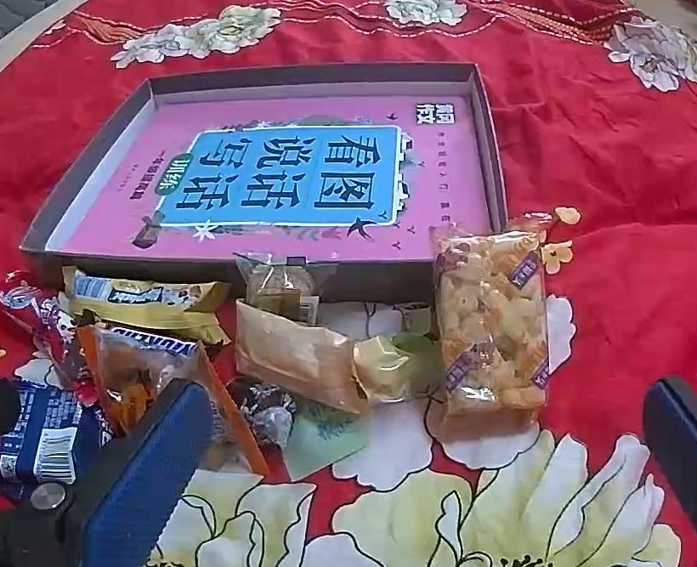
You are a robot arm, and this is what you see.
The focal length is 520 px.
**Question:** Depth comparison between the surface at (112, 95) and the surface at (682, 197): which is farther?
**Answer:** the surface at (112, 95)

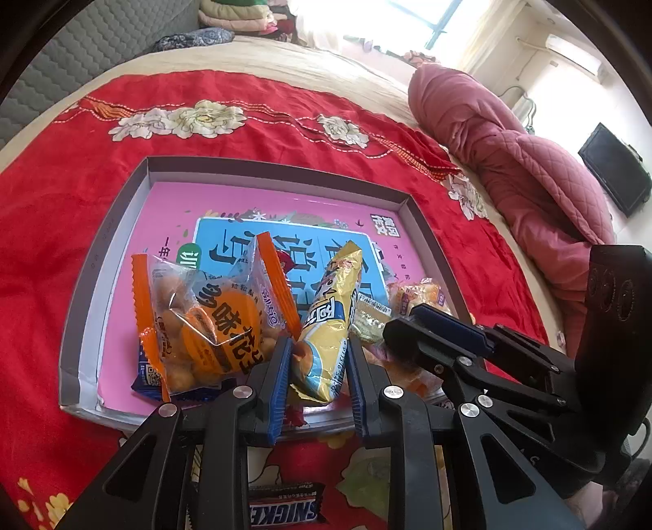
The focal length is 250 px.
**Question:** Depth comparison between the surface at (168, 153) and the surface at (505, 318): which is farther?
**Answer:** the surface at (505, 318)

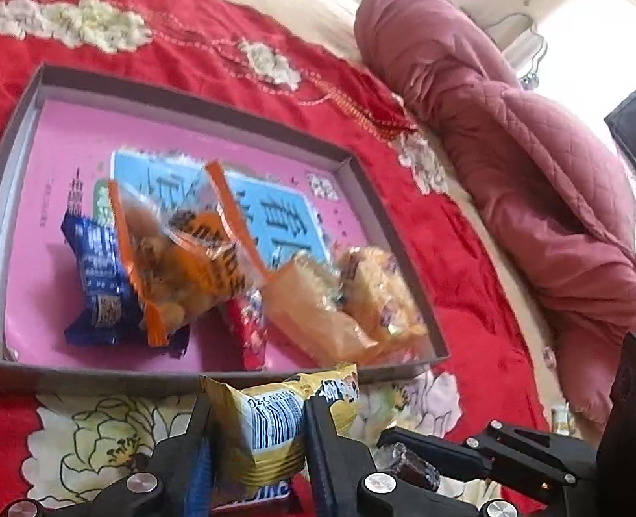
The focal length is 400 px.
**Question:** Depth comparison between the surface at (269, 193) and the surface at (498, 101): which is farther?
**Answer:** the surface at (498, 101)

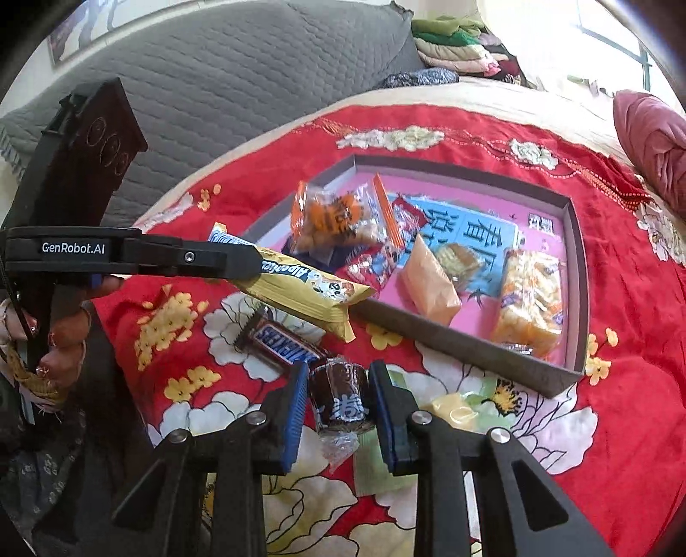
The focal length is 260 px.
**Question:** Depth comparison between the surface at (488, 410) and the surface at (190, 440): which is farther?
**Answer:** the surface at (488, 410)

